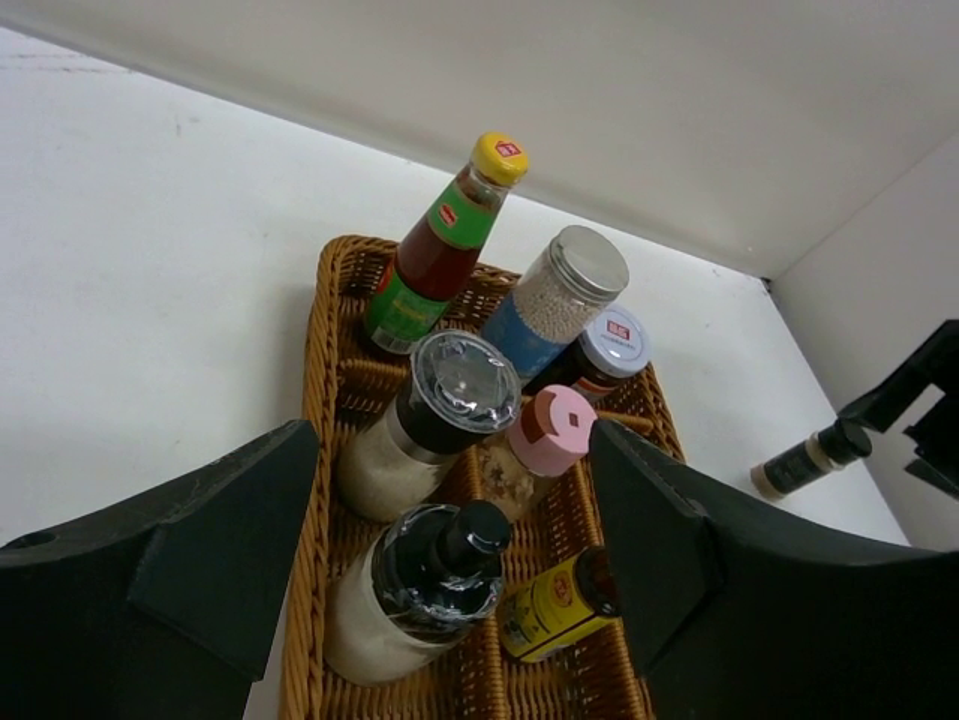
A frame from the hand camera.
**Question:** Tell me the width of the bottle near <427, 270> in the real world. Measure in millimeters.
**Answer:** 44

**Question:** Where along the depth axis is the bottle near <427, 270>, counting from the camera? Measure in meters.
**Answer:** 0.380

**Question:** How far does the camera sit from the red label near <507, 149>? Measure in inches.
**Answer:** 13.1

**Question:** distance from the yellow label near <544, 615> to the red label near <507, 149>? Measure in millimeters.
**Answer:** 262

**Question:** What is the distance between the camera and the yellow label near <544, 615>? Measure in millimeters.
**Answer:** 319

